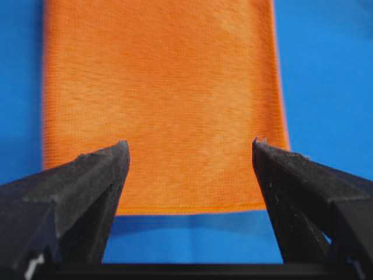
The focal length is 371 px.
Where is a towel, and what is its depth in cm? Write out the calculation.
Pixel: (163, 99)
Edge pixels: (44, 107), (281, 107)
Apparent size = 281 − 44 = 237 px
Physical size ≈ 15.5 cm
Distance = focal length × physical size ÷ apparent size = 371 × 15.5 ÷ 237 = 24.3 cm
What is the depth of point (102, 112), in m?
0.222
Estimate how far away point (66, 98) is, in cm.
21.8
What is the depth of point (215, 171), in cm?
23.6
